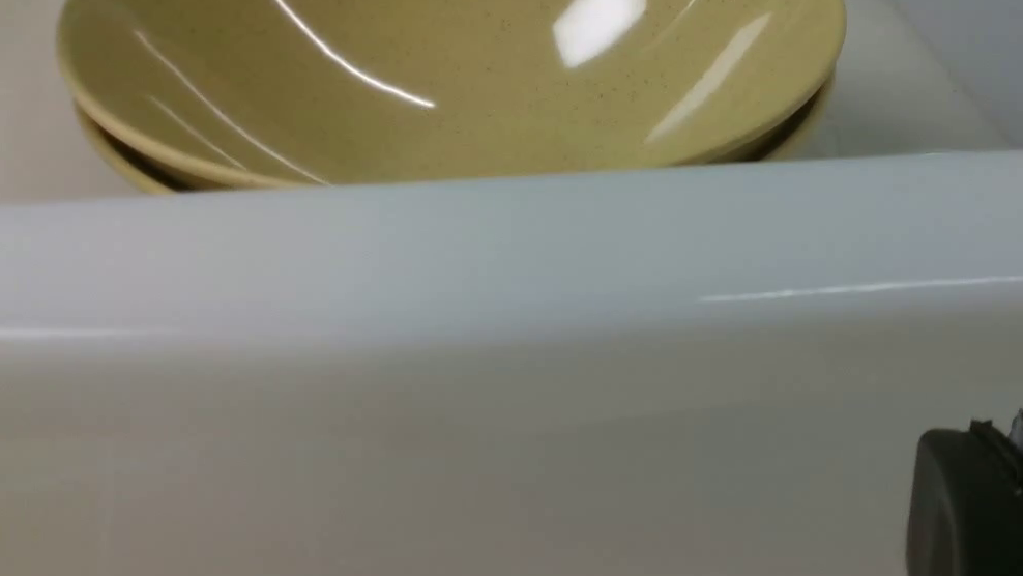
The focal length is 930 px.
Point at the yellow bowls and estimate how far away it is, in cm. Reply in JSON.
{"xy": [448, 33], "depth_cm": 37.4}
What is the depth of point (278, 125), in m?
0.321
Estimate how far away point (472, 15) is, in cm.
37.8
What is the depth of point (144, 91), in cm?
27.4
